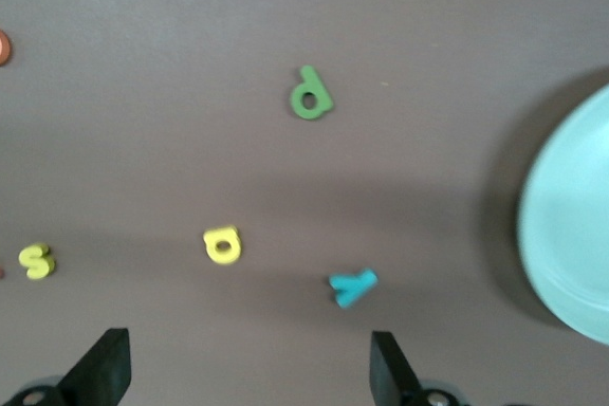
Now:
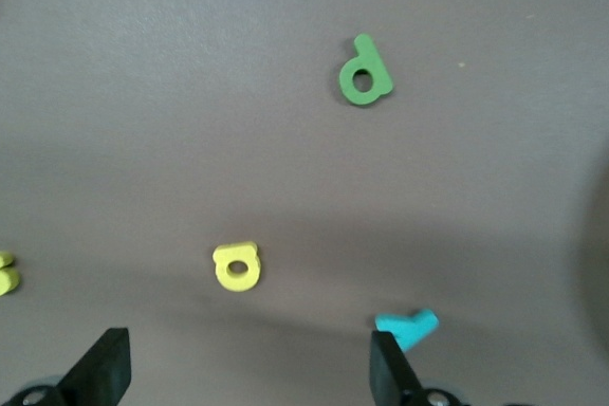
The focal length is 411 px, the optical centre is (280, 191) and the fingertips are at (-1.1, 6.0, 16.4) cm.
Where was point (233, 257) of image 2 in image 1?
[219, 238]
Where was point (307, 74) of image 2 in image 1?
[266, 97]
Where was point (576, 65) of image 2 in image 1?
[472, 78]
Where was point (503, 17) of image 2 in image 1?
[415, 46]
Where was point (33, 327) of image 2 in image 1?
[69, 300]
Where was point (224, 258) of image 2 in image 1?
[212, 239]
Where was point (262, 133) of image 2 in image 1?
[235, 142]
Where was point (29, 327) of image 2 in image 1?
[66, 300]
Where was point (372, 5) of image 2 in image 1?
[313, 42]
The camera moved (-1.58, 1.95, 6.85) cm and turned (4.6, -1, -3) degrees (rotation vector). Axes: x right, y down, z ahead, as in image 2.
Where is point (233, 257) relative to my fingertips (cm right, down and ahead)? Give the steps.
Same point in image 1: (219, 238)
Lens distortion: small
Corrected for the turn = (219, 238) rotated by (-4.6, 1, 3) degrees = (222, 269)
Parallax in y = 269 − 257 = 12 px
Pixels from centre = 269 − 191 = 78 px
Depth = (focal length × move down − pixels from centre × move ahead) ÷ parallax = (411 × 1.95 − 78 × 6.85) ÷ 12 = (801.45 − 534.3) ÷ 12 = 267.15 ÷ 12 = 22.3 cm
Right of the camera = (x − centre x) × depth ÷ focal length = (233 − 280) × 22.3 ÷ 411 = -2.6 cm
Down from the camera = (y − centre y) × depth ÷ focal length = (257 − 191) × 22.3 ÷ 411 = 3.6 cm
From the fingertips = (right, down, depth) − fingertips = (-2.6, 3.6, 22.3) − (-1.1, 6.0, 16.4) = (-1.5, -2.4, 5.9) cm
If I closed now, would that point be between the fingertips? no
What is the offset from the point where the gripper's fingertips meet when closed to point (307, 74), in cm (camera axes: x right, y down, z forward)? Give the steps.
Same point in image 1: (266, 97)
Lens distortion: small
Corrected for the turn = (266, 97) rotated by (-4.6, 1, 3) degrees = (277, 131)
Parallax in y = 131 − 74 = 57 px
Pixels from centre = 131 − 191 = -60 px
Depth = (focal length × move down − pixels from centre × move ahead) ÷ parallax = (411 × 1.95 − (-60) × 6.85) ÷ 57 = (801.45 − (-411)) ÷ 57 = 1212.45 ÷ 57 = 21.3 cm
Right of the camera = (x − centre x) × depth ÷ focal length = (307 − 280) × 21.3 ÷ 411 = 1.4 cm
Down from the camera = (y − centre y) × depth ÷ focal length = (74 − 191) × 21.3 ÷ 411 = -6.1 cm
From the fingertips = (right, down, depth) − fingertips = (1.4, -6.1, 21.3) − (-1.1, 6.0, 16.4) = (2.5, -12.1, 4.9) cm
If I closed now, would that point be between the fingertips? no
